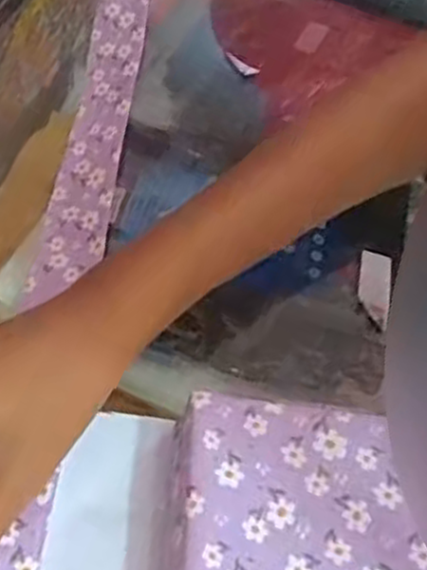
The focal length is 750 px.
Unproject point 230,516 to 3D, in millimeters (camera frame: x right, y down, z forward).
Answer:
(4, 77, 272)

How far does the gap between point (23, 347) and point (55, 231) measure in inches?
3.81

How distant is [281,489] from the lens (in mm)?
278

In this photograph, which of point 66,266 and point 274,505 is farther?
point 66,266

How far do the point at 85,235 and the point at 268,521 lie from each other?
0.149 metres

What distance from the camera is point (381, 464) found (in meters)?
0.287

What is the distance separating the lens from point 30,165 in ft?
1.896

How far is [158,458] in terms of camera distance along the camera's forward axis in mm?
318

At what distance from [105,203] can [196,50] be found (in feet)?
1.003

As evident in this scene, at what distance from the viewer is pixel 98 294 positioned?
292mm

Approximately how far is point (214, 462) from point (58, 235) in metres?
0.134

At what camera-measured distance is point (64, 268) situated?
342 millimetres

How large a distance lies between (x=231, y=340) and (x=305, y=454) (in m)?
0.218

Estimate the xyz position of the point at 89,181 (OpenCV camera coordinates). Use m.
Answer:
(-0.061, -0.051, 0.365)

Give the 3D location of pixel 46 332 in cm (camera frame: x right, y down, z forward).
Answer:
(-6.2, 1.7, 27.7)

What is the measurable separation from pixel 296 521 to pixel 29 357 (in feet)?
0.350

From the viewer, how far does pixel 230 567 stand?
0.867 ft

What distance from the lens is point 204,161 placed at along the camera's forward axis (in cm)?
57.4

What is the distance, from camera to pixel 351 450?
28.8 cm
